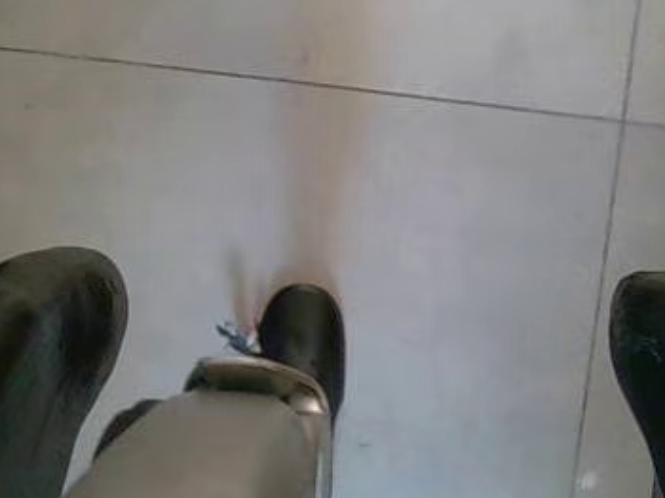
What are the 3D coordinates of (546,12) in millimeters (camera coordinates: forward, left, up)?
(640, -177, 197)

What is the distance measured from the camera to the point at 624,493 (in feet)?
2.158

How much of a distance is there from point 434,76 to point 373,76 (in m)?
0.051

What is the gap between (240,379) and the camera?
0.334 m

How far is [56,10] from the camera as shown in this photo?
2.055 ft

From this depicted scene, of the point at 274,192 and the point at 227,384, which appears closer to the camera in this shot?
the point at 227,384

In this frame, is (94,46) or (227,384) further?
(94,46)

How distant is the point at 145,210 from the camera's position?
645 mm

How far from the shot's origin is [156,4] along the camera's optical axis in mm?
629

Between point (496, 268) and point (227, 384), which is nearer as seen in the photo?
point (227, 384)

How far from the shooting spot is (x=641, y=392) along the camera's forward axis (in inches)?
3.75

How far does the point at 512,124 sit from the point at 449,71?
0.224 ft

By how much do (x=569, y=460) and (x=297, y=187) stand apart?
1.062ft

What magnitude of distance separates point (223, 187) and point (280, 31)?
5.47 inches

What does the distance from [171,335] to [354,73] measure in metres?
0.269

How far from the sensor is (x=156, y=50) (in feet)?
2.092

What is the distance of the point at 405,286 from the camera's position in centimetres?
64.9

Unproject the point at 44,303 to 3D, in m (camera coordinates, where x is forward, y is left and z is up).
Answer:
(0.076, 0.029, -0.005)

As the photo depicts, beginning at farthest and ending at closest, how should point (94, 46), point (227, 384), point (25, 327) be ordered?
point (94, 46) > point (227, 384) > point (25, 327)

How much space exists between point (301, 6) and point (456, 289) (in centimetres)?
27.0

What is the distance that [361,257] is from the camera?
648mm

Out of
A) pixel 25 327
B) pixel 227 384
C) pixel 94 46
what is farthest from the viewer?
pixel 94 46

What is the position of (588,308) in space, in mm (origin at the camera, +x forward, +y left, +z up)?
(653, -213, -50)
